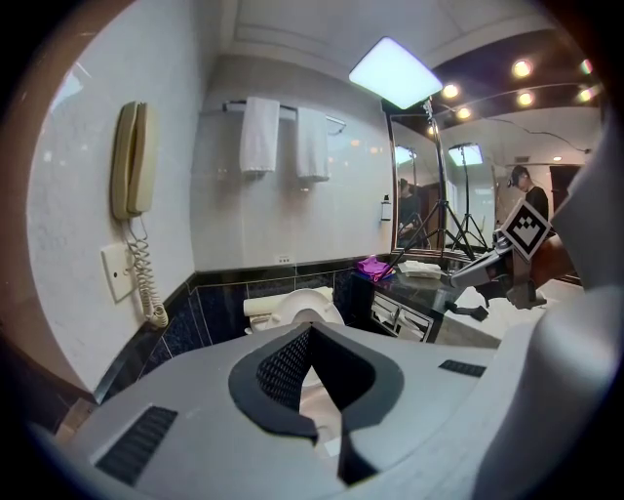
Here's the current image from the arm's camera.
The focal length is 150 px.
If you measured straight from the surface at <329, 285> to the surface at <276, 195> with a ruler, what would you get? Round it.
The direct distance between the surface at <329, 285> and the surface at <276, 195> works out to 0.55 m.
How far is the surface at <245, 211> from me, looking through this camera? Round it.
The surface at <245, 211> sits 0.59 m from the camera.
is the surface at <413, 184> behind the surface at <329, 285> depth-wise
Yes.
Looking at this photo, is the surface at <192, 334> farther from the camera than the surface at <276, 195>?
No.
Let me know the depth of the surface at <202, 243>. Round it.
The picture puts the surface at <202, 243> at a depth of 0.54 m.
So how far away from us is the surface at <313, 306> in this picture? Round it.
From the lens, the surface at <313, 306> is about 0.56 m away.
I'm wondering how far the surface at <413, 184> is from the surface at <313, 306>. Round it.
The real-world distance between the surface at <313, 306> and the surface at <413, 184> is approximately 1.22 m.
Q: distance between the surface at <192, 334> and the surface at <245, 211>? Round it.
As the crow flies, the surface at <192, 334> to the surface at <245, 211> is 0.53 m.
